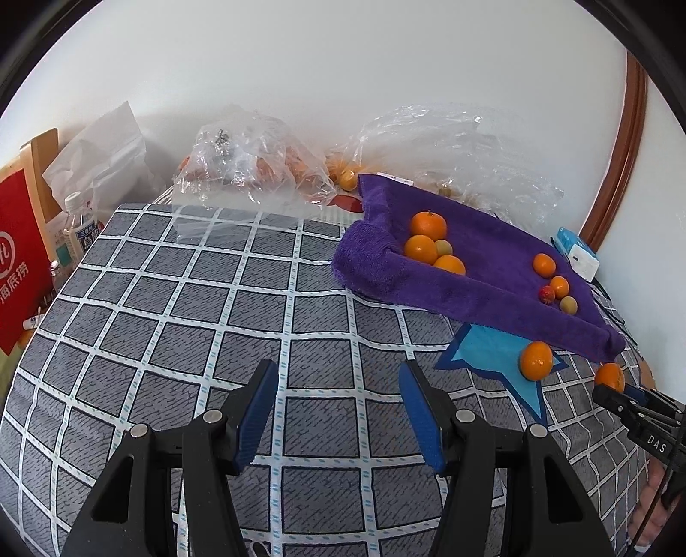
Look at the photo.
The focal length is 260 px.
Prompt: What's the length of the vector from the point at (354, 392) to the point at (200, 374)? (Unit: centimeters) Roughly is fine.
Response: 9 centimeters

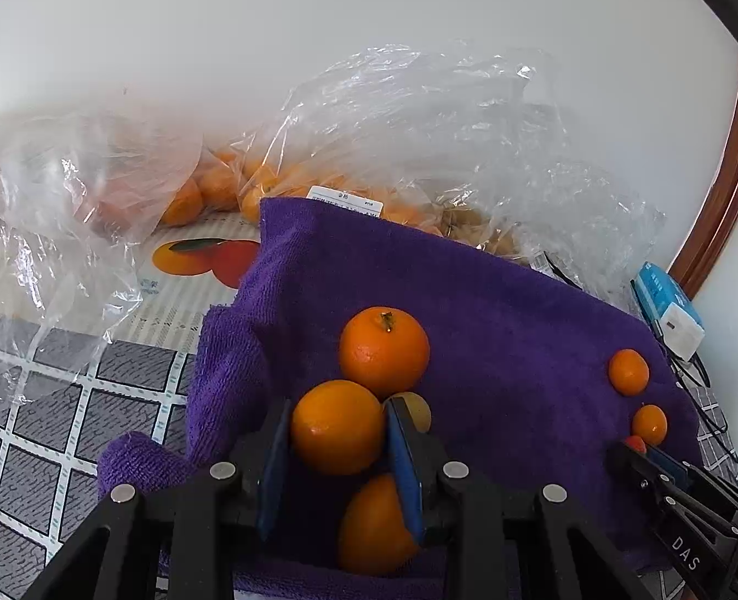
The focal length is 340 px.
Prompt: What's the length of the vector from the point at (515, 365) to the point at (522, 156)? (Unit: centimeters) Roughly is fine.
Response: 21 centimeters

